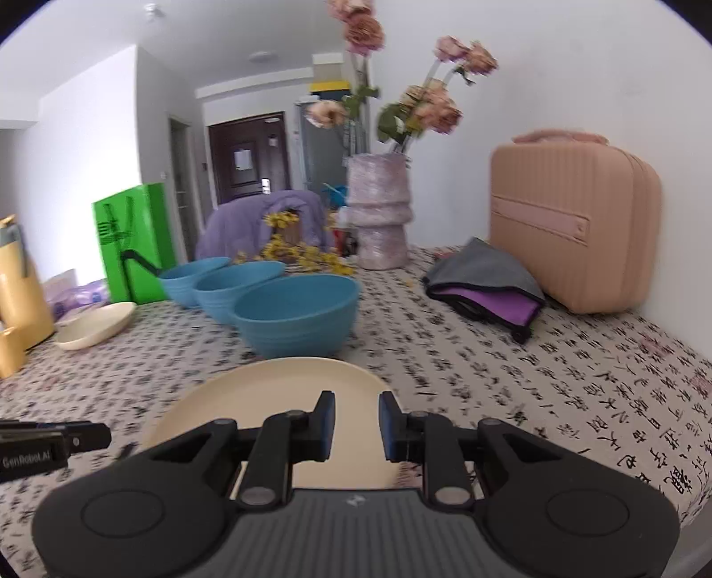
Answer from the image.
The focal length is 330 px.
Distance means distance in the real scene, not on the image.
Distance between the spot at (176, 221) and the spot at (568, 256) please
12.5 feet
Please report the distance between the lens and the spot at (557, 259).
1.3 feet
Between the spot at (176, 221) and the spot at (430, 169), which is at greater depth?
the spot at (176, 221)
